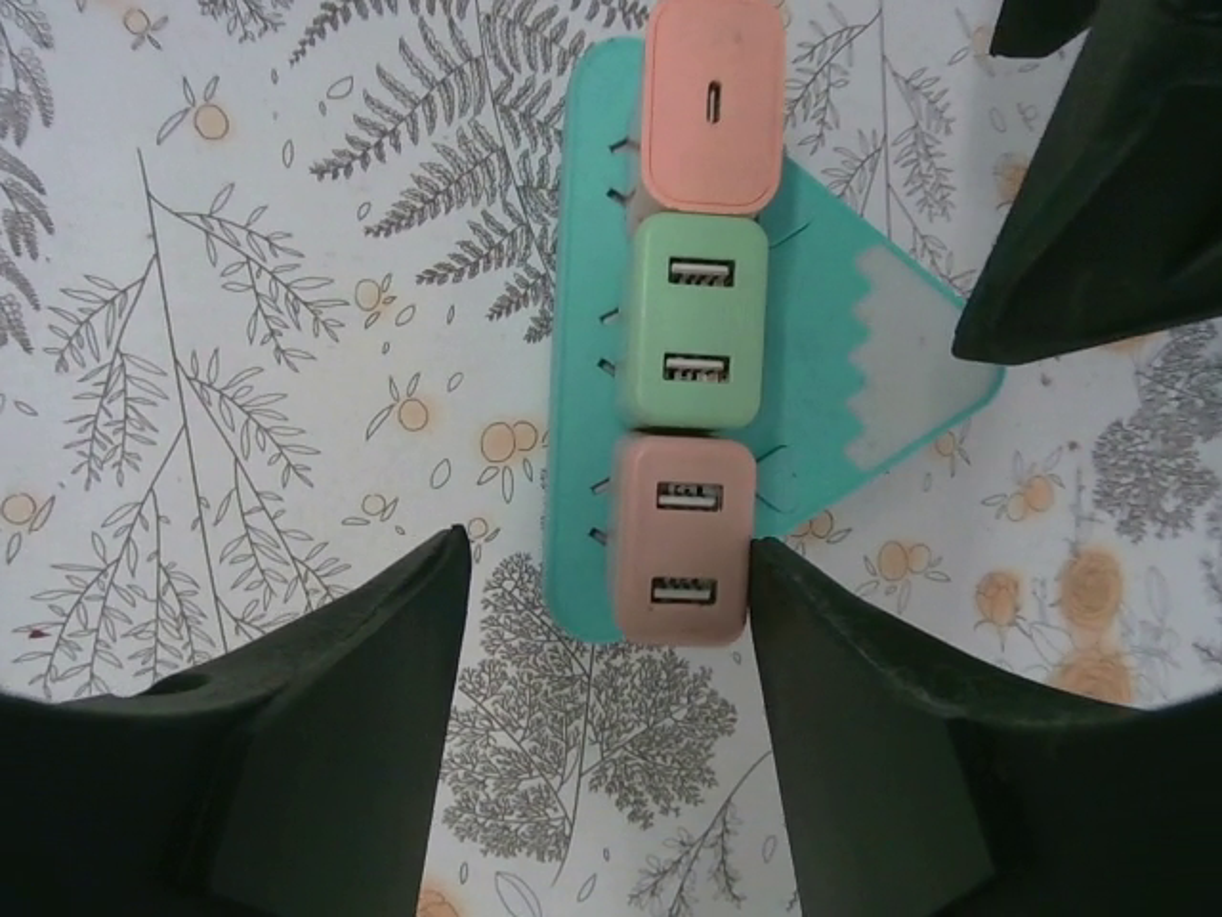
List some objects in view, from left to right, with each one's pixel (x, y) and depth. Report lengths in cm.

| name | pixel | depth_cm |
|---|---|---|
| green usb charger | [695, 306] | 14.5 |
| teal plastic holder | [862, 375] | 18.9 |

